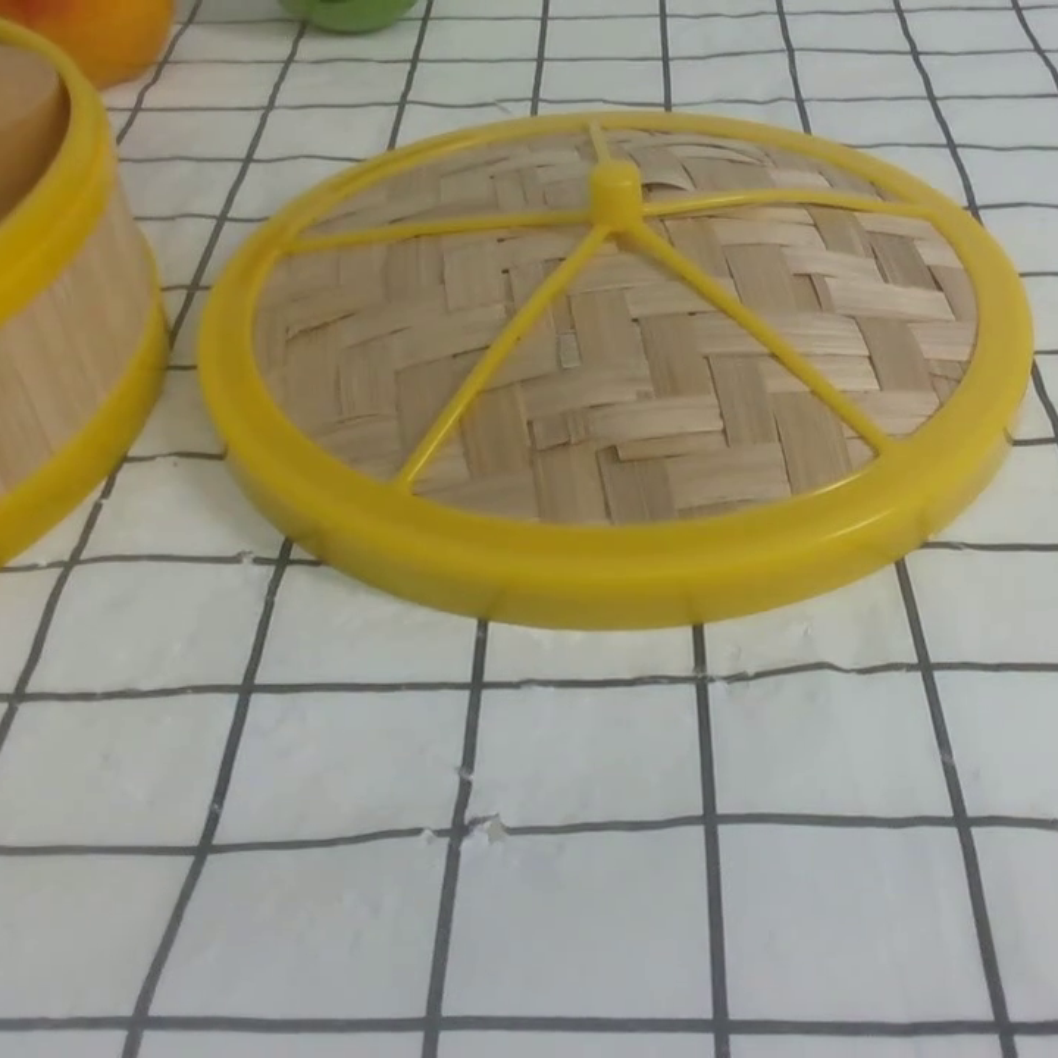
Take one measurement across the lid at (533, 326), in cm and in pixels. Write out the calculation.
True size ≈ 22.0 cm
Edges: (203, 351), (1014, 292)
Apparent size = √((1014 - 203)² + (351 - 292)²) = 813 px
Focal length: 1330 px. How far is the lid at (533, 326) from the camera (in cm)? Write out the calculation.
Distance = focal length × true size / apparent size = 1330 × 22.0 / 813 = 36.0 cm
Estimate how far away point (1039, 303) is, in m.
0.394
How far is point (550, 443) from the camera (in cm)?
31.4
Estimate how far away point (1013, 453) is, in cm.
34.5
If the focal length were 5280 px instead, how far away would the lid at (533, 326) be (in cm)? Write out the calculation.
Distance = focal length × true size / apparent size = 5280 × 22.0 / 813 = 142.9 cm
